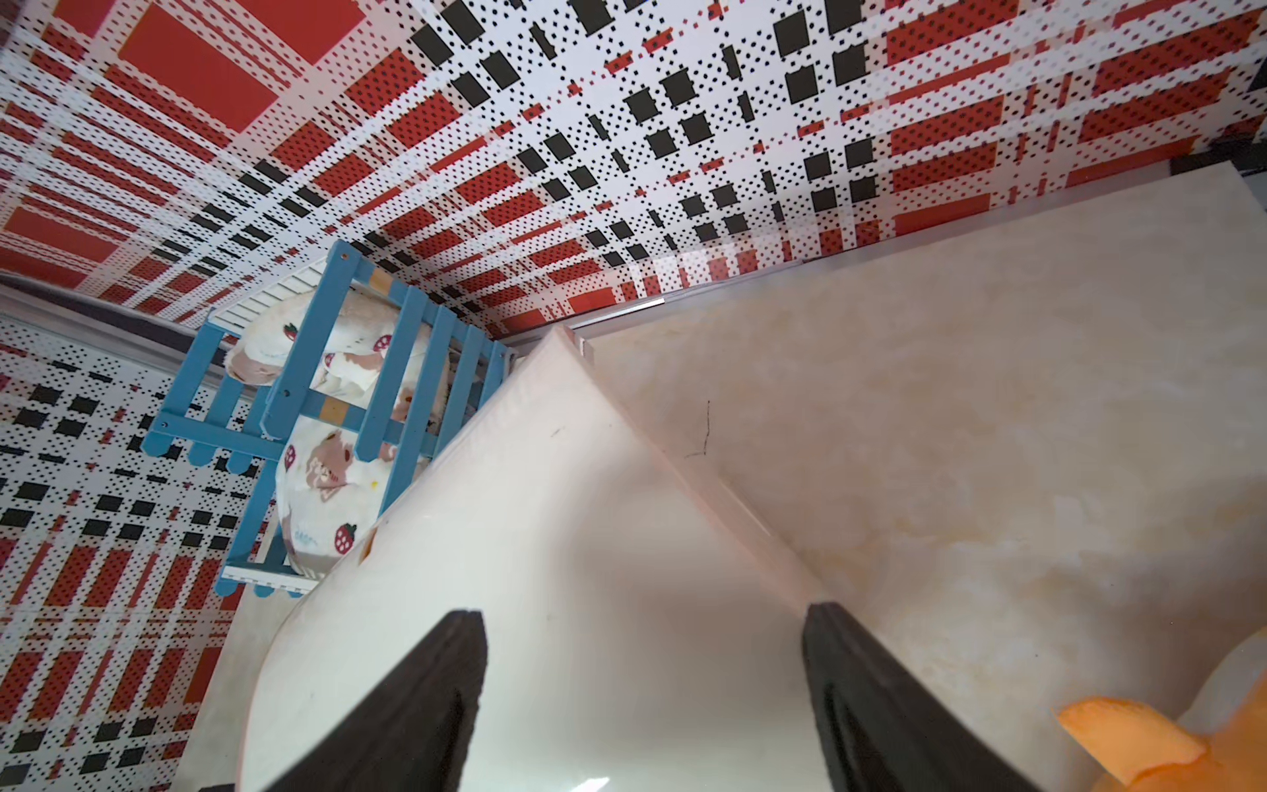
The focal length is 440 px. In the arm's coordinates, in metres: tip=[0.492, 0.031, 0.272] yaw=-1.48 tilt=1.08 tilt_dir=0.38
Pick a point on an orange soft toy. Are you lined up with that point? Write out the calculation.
Orange soft toy: pixel (1155, 754)
Where the gripper would land, going straight down: (670, 646)
Error right in the image ≈ 0.128 m
Error up in the image ≈ -0.029 m
Image right, in the arm's axes = (cos(yaw), sin(yaw)) = (cos(-1.48), sin(-1.48)) = (0.091, -0.996)
Image up, in the arm's axes = (-sin(yaw), cos(yaw)) = (0.996, 0.091)
Move = error right * image right + error up * image up = 0.128 * (0.091, -0.996) + (-0.029) * (0.996, 0.091) = (-0.017, -0.130) m
Goal = tip + move = (0.492, 0.031) + (-0.017, -0.130) = (0.475, -0.099) m
Length of the move = sqrt((-0.017)^2 + (-0.130)^2) = 0.131 m
Lined up (within 0.02 m)? 0.131 >= 0.02, so no
